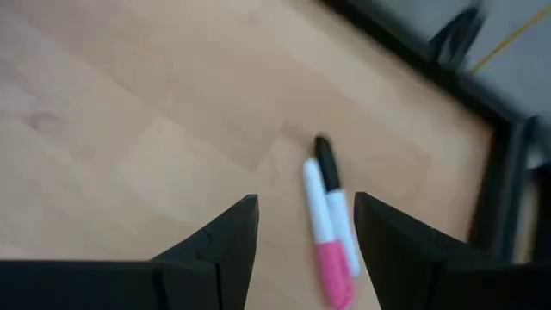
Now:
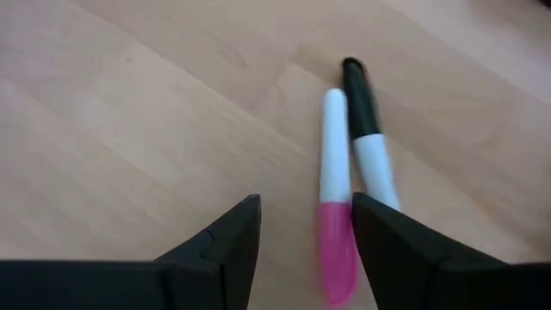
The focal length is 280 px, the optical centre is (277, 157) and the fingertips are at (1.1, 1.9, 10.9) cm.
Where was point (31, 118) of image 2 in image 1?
[81, 173]
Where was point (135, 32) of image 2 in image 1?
[163, 109]
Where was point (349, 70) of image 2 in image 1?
[321, 143]
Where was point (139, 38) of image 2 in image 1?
[167, 115]
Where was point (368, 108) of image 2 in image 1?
[334, 172]
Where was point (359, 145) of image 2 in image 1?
[330, 200]
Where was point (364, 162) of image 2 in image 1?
[333, 212]
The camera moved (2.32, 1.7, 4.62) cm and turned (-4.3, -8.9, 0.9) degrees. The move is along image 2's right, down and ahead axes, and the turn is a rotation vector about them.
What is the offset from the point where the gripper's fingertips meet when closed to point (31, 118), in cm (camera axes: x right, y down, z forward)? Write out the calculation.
In image 1: (81, 173)
Lens distortion: small
With the camera's turn undone = (81, 173) rotated by (4.3, 8.9, -0.9) degrees = (140, 154)
Parallax in x = 140 − 31 = 109 px
Pixels from centre = 140 − 277 = -137 px
Depth = (focal length × move right − pixels from centre × move ahead) / parallax = (280 × 2.32 − (-137) × 4.62) / 109 = (649.6 − (-632.94)) / 109 = 1282.54 / 109 = 11.8 cm
Right of the camera = (x − centre x) × depth / focal length = (31 − 277) × 11.8 / 280 = -10.4 cm
Down from the camera = (y − centre y) × depth / focal length = (118 − 157) × 11.8 / 280 = -1.6 cm
Offset = (right, down, depth) − fingertips = (-10.4, -1.6, 11.8) − (1.1, 1.9, 10.9) = (-11.5, -3.5, 0.9) cm
Between the fingers? no
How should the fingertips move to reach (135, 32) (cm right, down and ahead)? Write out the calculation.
In image 1: (163, 109)
Lens distortion: small
With the camera's turn undone = (163, 109) rotated by (4.3, 8.9, -0.9) degrees = (209, 91)
Parallax in x = 209 − 135 = 74 px
Pixels from centre = 209 − 277 = -68 px
Depth = (focal length × move right − pixels from centre × move ahead) / parallax = (280 × 2.32 − (-68) × 4.62) / 74 = (649.6 − (-314.16)) / 74 = 963.76 / 74 = 13.0 cm
Right of the camera = (x − centre x) × depth / focal length = (135 − 277) × 13.0 / 280 = -6.6 cm
Down from the camera = (y − centre y) × depth / focal length = (32 − 157) × 13.0 / 280 = -5.8 cm
Offset = (right, down, depth) − fingertips = (-6.6, -5.8, 13.0) − (1.1, 1.9, 10.9) = (-7.7, -7.7, 2.1) cm
Between the fingers? no
